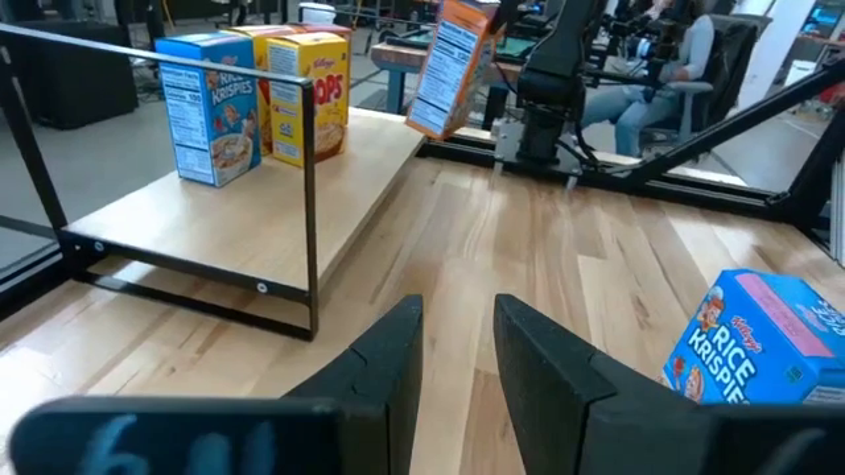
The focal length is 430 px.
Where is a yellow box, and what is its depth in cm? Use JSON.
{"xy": [309, 54], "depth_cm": 39.9}
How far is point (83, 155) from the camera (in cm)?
243.4
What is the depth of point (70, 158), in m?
2.384
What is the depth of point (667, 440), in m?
0.043
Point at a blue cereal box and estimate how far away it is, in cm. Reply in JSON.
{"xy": [758, 354], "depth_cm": 18.9}
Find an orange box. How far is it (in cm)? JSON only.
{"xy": [462, 50], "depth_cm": 38.0}
